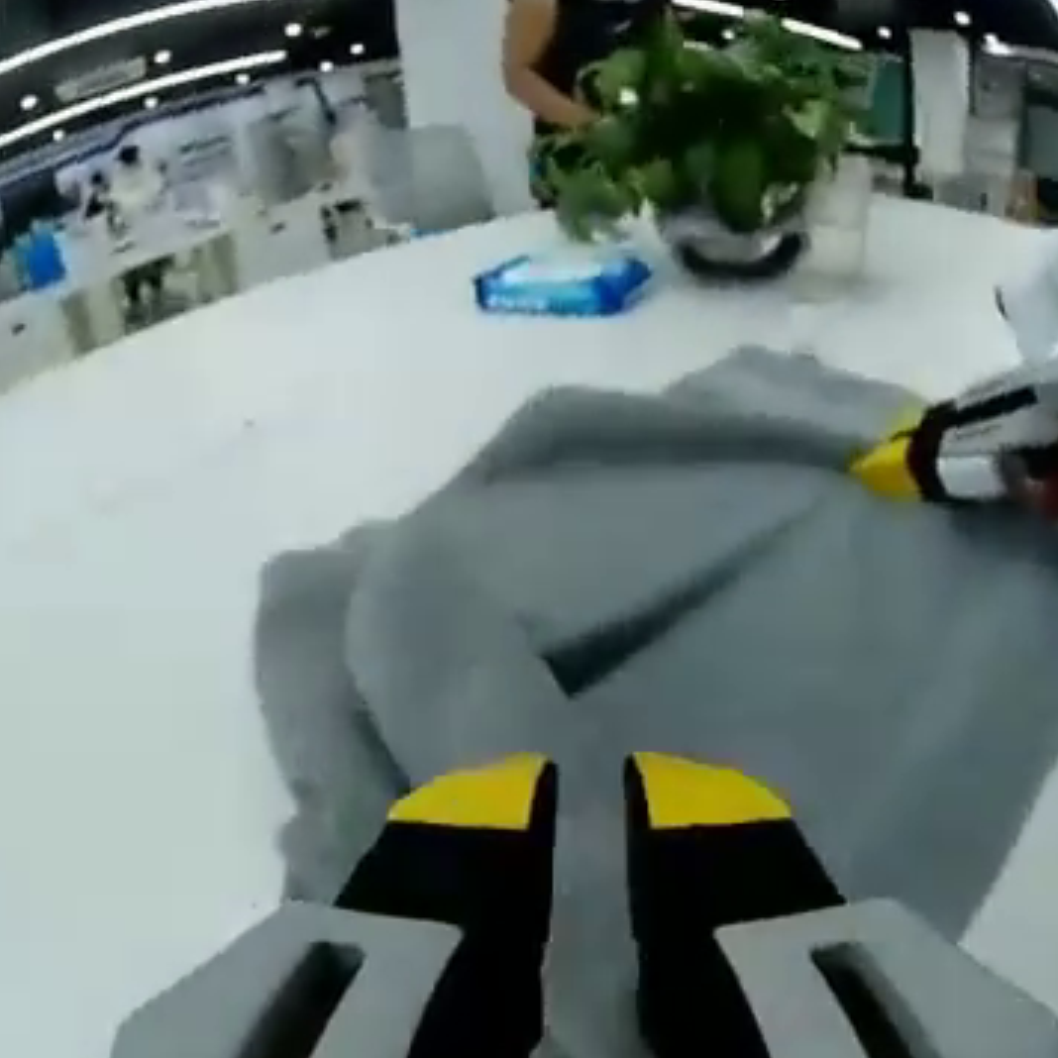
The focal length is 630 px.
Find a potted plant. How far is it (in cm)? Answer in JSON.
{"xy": [717, 117], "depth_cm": 54.5}
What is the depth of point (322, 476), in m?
0.372
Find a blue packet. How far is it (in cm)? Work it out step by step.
Pixel: (557, 280)
Endpoints: (474, 280), (649, 280)
Size in pixels = 649 − 474 = 175 px
Real size ≈ 18.1 cm
Distance from the camera = focal length × real size / size in pixels = 630 × 18.1 / 175 = 65.2 cm
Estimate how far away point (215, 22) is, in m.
3.572
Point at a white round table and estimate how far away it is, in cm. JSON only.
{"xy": [49, 634], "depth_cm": 25.2}
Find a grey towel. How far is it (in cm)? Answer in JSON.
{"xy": [792, 601], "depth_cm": 25.2}
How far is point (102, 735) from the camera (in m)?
0.201
